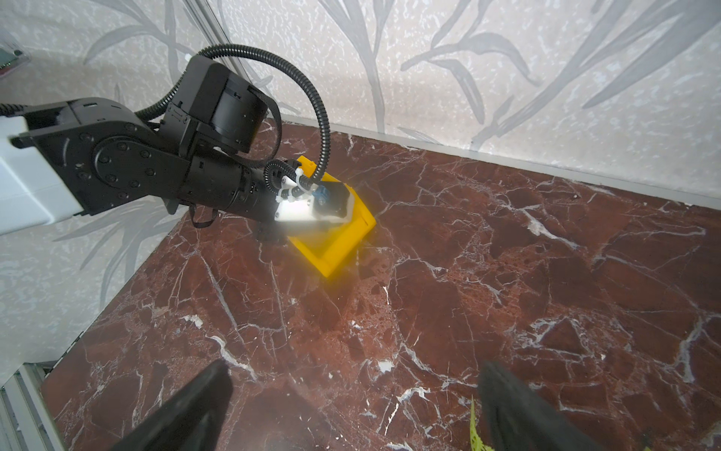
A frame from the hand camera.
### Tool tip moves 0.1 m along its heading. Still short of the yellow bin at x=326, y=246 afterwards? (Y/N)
Y

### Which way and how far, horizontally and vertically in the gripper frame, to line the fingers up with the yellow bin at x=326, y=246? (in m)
left 0.046 m and down 0.120 m

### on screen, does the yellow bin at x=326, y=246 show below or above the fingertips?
above

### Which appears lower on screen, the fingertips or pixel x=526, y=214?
the fingertips

